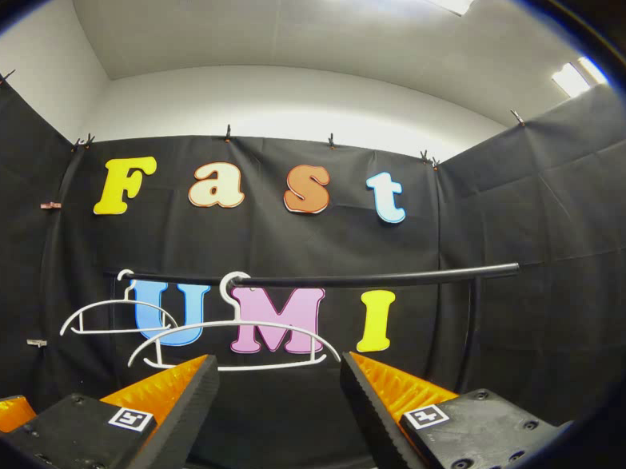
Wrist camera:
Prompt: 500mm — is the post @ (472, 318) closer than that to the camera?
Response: Yes.

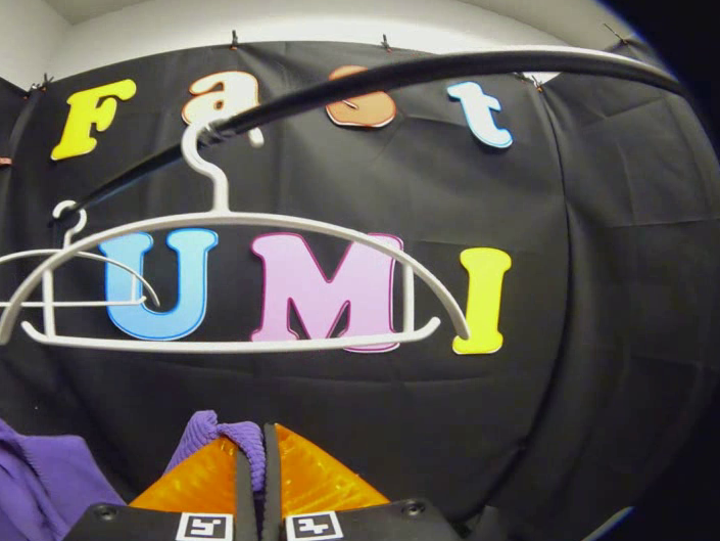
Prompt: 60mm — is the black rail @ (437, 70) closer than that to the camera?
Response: No.

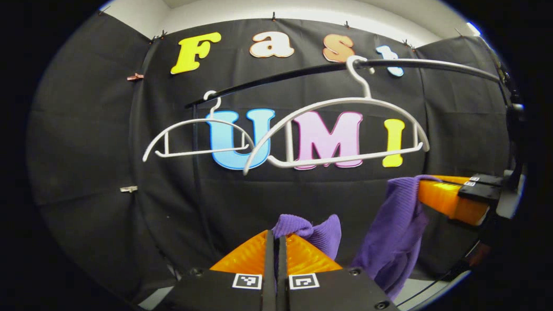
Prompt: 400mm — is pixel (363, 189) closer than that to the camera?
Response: No.

